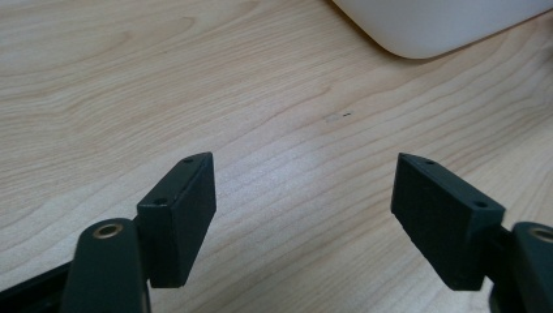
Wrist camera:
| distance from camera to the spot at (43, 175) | 0.130 m |
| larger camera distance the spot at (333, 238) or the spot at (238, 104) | The spot at (238, 104) |
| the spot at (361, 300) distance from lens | 0.119 m |
